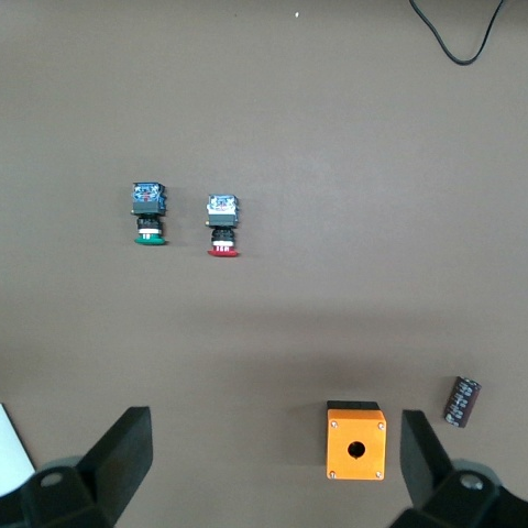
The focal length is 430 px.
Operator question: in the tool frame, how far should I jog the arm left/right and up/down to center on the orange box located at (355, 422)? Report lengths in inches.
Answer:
Right: 2.9 inches; down: 7.2 inches
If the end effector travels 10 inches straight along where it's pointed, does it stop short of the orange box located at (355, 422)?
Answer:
Yes
